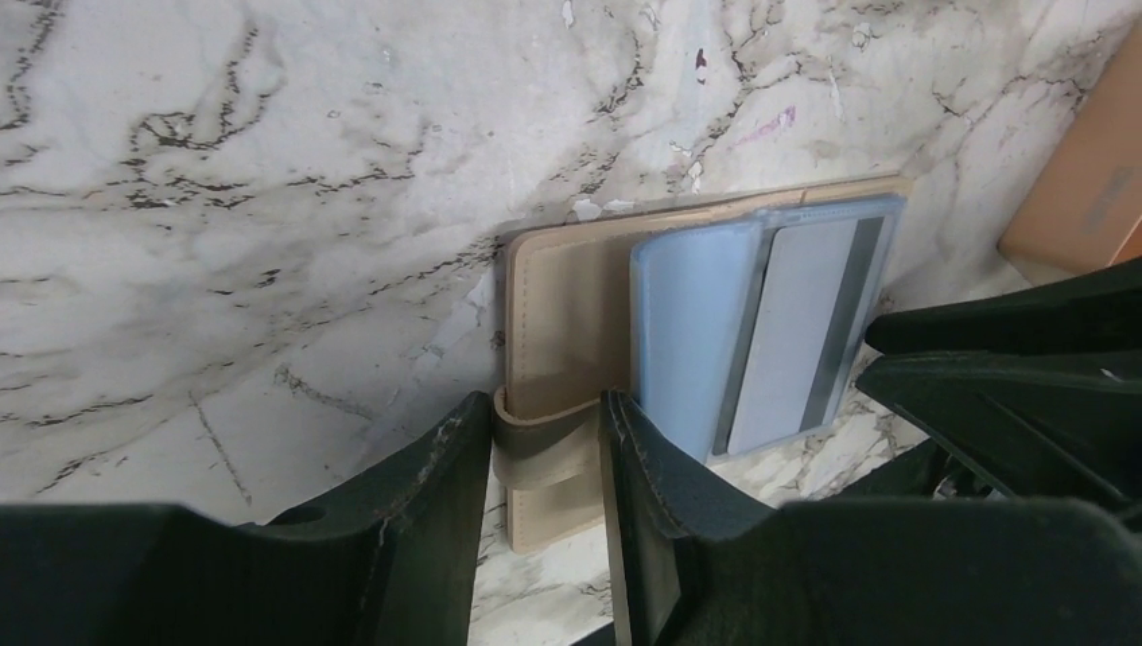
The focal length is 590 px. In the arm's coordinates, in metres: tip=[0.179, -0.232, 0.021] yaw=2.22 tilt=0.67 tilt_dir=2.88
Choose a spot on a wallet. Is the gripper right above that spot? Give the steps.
Wallet: at (568, 261)
Where the gripper would land: (534, 390)
Gap right in the image ≈ 0.011 m
Gap up in the image ≈ 0.034 m
Image right, in the arm's axes = (cos(yaw), sin(yaw)) = (cos(2.22), sin(2.22)) = (-0.605, 0.797)
Image up, in the arm's axes = (-sin(yaw), cos(yaw)) = (-0.797, -0.605)
Move = gap right × image right + gap up × image up = 0.011 × (-0.605, 0.797) + 0.034 × (-0.797, -0.605) = (-0.034, -0.012) m
New position = tip + move = (0.179, -0.232) + (-0.034, -0.012) = (0.145, -0.244) m
Length of the move = √((-0.034)² + (-0.012)²) = 0.036 m
Lined up (within 0.02 m)? 0.036 ≥ 0.02, so no
